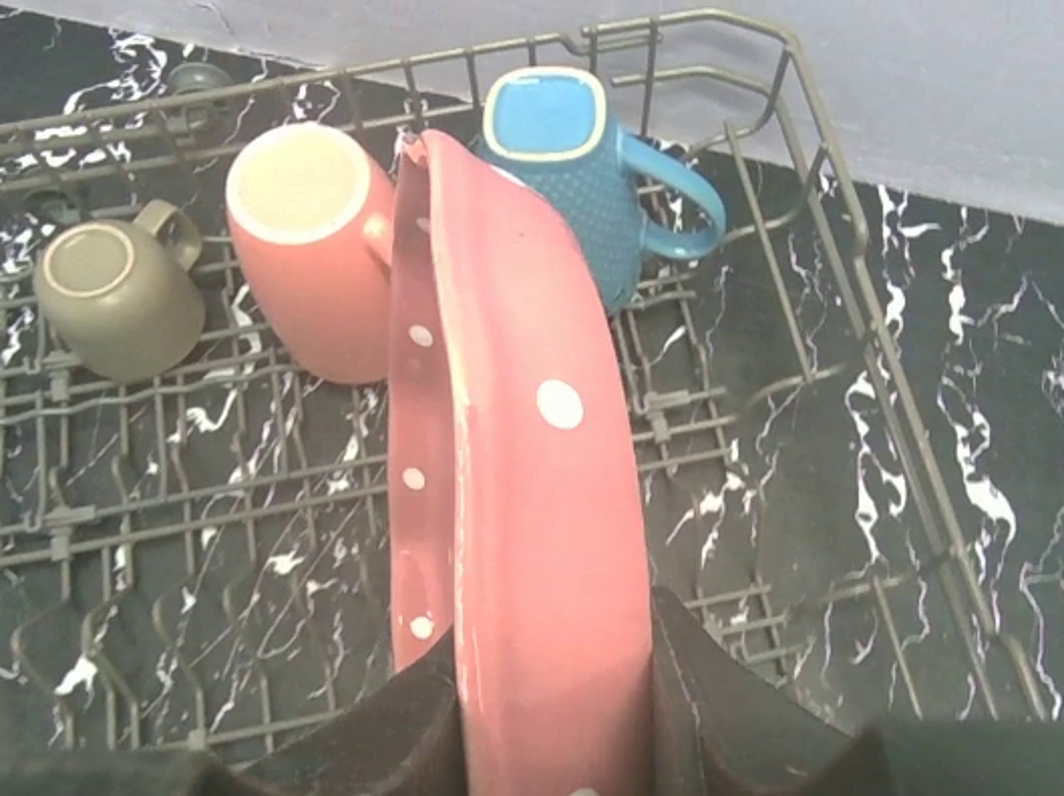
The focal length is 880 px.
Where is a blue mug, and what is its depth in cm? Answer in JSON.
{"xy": [552, 139], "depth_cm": 34.7}
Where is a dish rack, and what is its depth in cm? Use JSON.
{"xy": [119, 537], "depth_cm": 40.7}
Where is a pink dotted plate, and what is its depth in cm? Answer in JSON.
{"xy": [517, 513], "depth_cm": 10.4}
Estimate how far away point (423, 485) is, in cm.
25.2
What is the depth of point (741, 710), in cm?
8.8
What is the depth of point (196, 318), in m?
0.430
